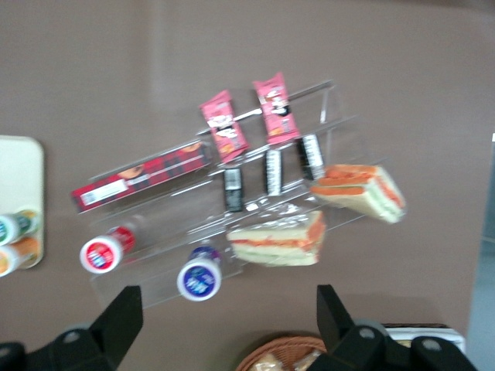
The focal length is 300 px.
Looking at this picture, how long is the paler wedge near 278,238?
roughly 143 mm

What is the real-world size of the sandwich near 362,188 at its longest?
roughly 134 mm

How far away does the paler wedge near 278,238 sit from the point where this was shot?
roughly 403 mm

